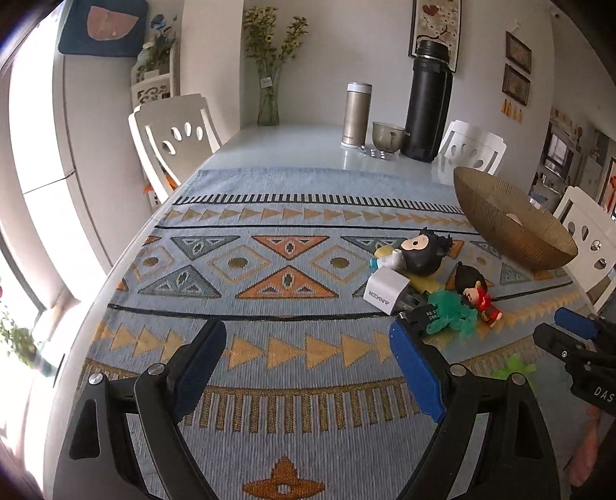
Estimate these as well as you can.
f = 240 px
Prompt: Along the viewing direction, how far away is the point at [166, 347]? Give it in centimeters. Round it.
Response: 14 centimetres

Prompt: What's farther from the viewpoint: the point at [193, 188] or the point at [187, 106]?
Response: the point at [187, 106]

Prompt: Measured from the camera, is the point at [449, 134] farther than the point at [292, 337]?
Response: yep

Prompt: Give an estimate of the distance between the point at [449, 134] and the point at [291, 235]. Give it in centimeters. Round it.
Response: 101 centimetres

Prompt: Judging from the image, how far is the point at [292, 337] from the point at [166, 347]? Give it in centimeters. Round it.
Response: 10 centimetres

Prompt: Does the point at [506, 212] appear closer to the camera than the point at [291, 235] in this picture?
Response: nope

